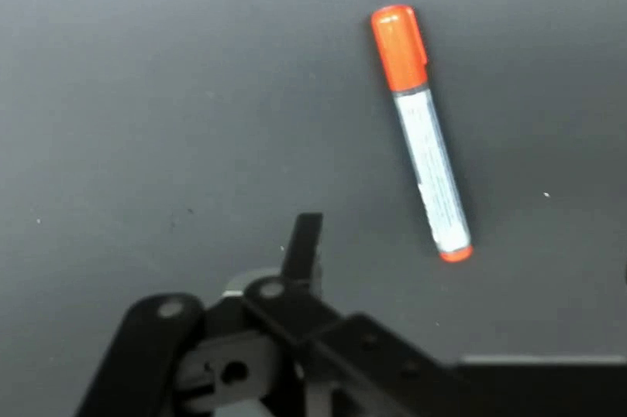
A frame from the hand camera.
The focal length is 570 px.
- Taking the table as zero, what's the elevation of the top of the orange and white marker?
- 0.016 m
